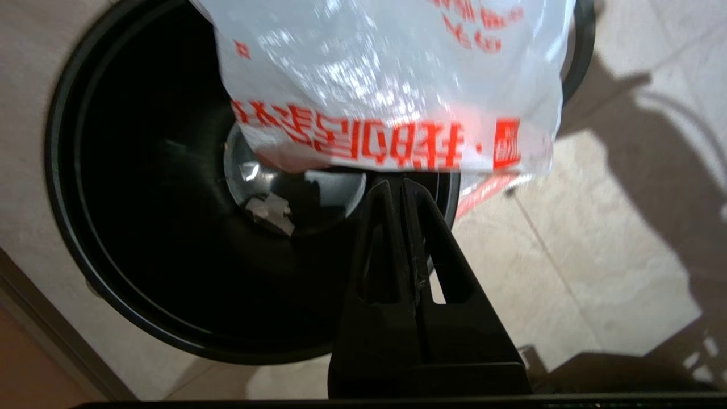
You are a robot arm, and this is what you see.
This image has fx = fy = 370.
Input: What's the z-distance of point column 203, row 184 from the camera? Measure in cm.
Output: 40.1 cm
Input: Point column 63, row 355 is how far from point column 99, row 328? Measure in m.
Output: 0.058 m
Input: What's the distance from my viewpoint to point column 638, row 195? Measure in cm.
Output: 57.6 cm
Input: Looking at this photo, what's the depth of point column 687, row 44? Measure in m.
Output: 0.541 m
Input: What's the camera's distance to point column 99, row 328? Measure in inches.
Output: 21.6 in
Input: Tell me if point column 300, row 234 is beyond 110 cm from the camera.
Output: no
